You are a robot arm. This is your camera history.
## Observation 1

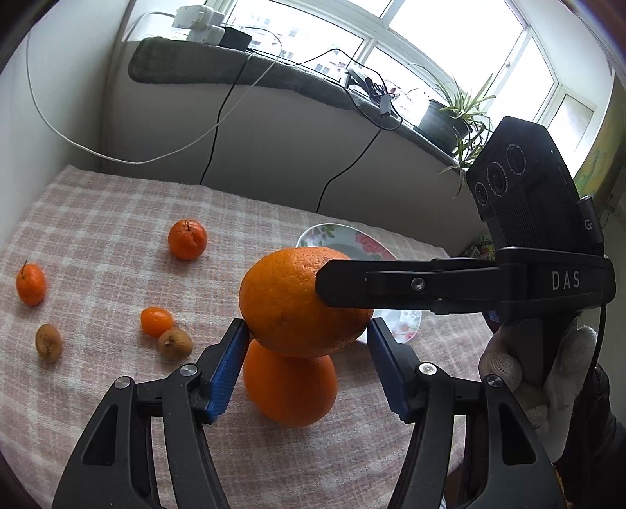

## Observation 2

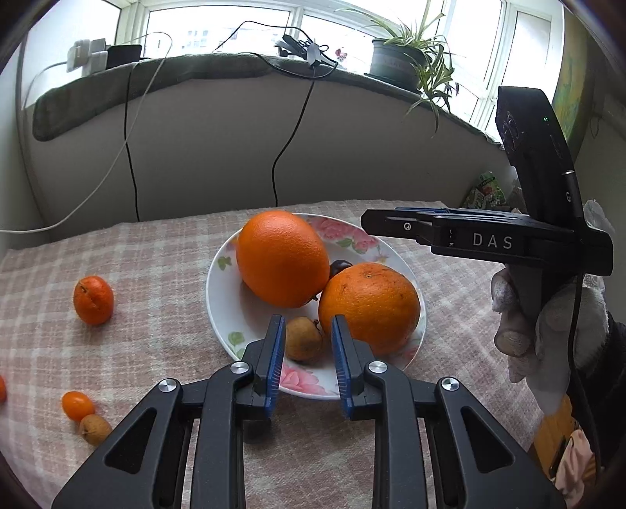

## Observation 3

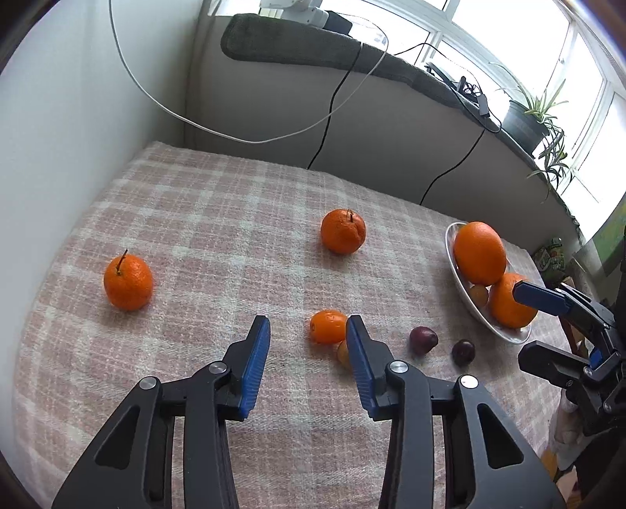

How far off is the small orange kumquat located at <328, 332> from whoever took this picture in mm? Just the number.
152
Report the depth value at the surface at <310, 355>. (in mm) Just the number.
153
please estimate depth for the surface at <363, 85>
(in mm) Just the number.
302
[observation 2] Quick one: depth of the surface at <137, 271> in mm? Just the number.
191
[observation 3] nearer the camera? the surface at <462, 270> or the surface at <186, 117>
surface at <462, 270>
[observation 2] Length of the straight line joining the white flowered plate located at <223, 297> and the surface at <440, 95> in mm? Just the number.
428
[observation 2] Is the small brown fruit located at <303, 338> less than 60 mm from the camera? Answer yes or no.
no
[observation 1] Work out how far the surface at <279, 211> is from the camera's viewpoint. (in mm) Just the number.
351
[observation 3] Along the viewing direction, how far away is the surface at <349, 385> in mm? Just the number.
144
